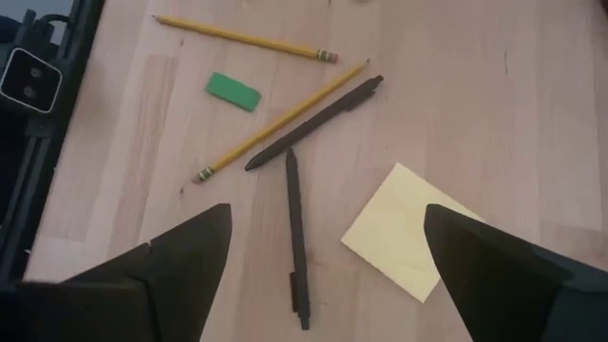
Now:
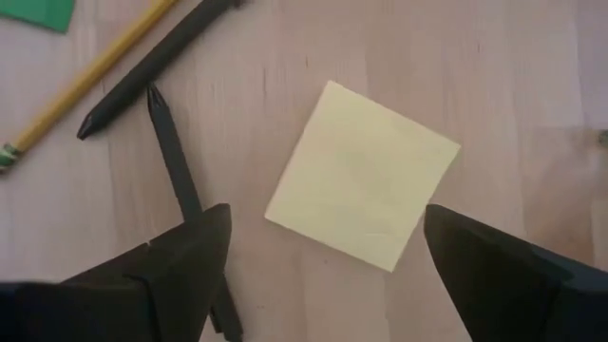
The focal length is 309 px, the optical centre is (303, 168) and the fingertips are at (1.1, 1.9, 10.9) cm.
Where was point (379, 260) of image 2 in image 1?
[414, 291]
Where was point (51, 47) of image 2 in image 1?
[243, 119]
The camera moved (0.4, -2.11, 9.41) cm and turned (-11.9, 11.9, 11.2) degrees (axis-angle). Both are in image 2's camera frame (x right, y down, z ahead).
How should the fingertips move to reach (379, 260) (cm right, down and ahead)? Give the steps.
Same point in image 1: (414, 291)
Lens distortion: small
Corrected for the turn = (414, 291) rotated by (11.9, -11.9, -11.2) degrees = (356, 202)
Disparity in y = 202 - 260 = -58 px
Pixels from centre = 202 - 168 = 34 px
Depth = (focal length * move down - pixels from centre * move ahead) / disparity = (309 * (-2.11) - 34 * 9.41) / (-58) = (-651.99 - 319.94) / (-58) = -971.93 / (-58) = 16.8 cm
Right of the camera = (x - centre x) * depth / focal length = (379 - 303) * 16.8 / 309 = 4.1 cm
Down from the camera = (y - centre y) * depth / focal length = (260 - 168) * 16.8 / 309 = 5.0 cm
From the fingertips = (right, down, depth) - fingertips = (4.1, 5.0, 16.8) - (1.1, 1.9, 10.9) = (3.0, 3.1, 5.9) cm
Is that point where the fingertips would close? no
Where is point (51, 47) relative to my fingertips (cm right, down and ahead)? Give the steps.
Same point in image 1: (243, 119)
Lens distortion: small
Corrected for the turn = (243, 119) rotated by (11.9, -11.9, -11.2) degrees = (151, 65)
Disparity in x = 151 - 51 = 100 px
Pixels from centre = 151 - 303 = -152 px
Depth = (focal length * move right - pixels from centre * move ahead) / disparity = (309 * 0.4 - (-152) * 9.41) / 100 = (123.6 - (-1430.32)) / 100 = 1553.92 / 100 = 15.5 cm
Right of the camera: about -12.8 cm
Down from the camera: about -6.2 cm
From the fingertips = (right, down, depth) - fingertips = (-12.8, -6.2, 15.5) - (1.1, 1.9, 10.9) = (-13.9, -8.1, 4.6) cm
Is that point where the fingertips would close? no
